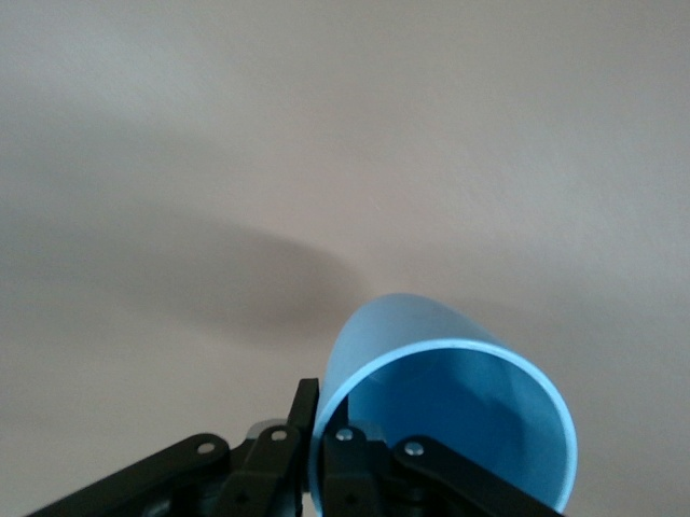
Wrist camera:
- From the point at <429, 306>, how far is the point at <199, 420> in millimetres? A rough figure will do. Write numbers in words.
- One hundred ninety-seven millimetres
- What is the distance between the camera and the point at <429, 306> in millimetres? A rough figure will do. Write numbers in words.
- Two hundred thirty-six millimetres
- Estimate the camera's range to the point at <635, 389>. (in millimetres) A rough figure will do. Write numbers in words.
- Three hundred twenty-four millimetres
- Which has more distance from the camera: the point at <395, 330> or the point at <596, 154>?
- The point at <596, 154>
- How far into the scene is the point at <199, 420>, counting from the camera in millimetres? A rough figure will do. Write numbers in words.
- Three hundred eleven millimetres
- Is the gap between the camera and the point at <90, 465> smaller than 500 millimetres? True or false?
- True
